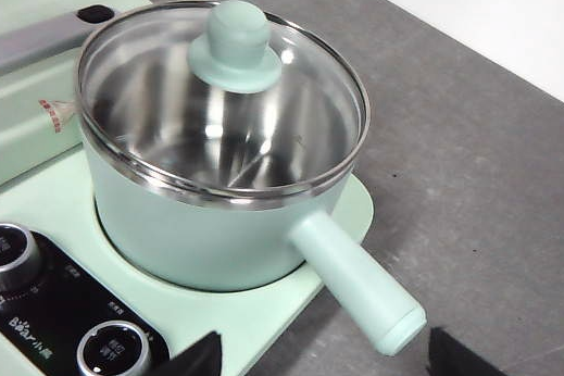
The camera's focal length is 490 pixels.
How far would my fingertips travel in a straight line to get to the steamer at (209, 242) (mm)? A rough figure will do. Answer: 145
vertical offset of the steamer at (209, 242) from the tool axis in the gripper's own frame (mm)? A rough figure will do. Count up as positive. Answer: -26
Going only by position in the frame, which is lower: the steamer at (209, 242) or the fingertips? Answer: the fingertips
